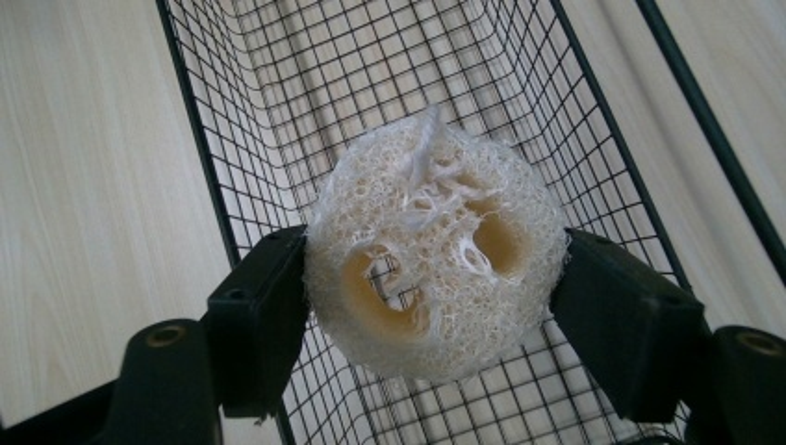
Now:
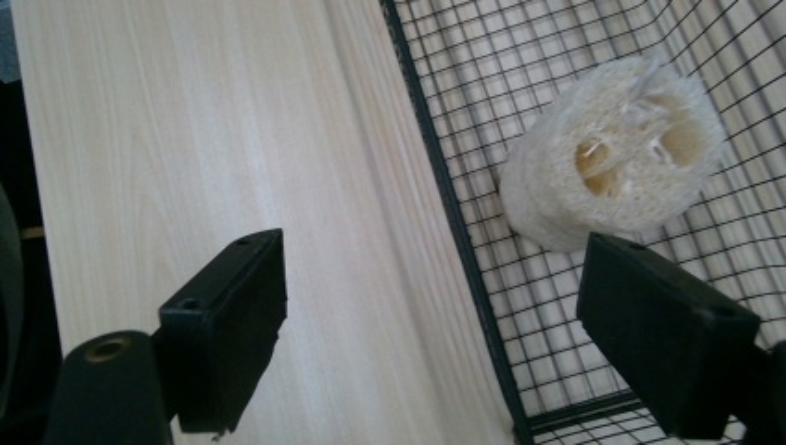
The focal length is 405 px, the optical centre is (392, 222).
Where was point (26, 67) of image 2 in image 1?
out of view
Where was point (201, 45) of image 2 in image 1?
[82, 136]
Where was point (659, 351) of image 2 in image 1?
on the gripper
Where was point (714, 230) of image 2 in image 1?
hidden
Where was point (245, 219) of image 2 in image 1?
[132, 314]
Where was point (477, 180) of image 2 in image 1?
hidden
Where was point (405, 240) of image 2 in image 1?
hidden
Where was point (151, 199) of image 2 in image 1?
[42, 297]
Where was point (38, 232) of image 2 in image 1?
out of view
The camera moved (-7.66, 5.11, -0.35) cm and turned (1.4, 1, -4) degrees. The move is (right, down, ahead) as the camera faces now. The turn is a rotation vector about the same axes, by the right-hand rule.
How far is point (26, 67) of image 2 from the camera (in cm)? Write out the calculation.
Match in image 1: out of view, so can't triangulate
Depth ≈ 27.2 cm
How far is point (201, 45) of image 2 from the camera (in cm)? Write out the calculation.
Match in image 1: (82, 136)
Lens distortion: small
With the camera's turn undone = (82, 136) rotated by (-1.4, -1, 4) degrees = (79, 123)
Disparity in x = 79 - 201 = -122 px
Pixels from centre = 79 - 392 = -313 px
Depth = (focal length · move right - pixels from centre · move ahead) / disparity = (405 · (-7.66) - (-313) · (-0.35)) / (-122) = (-3102.3 - 109.55) / (-122) = -3211.85 / (-122) = 26.3 cm
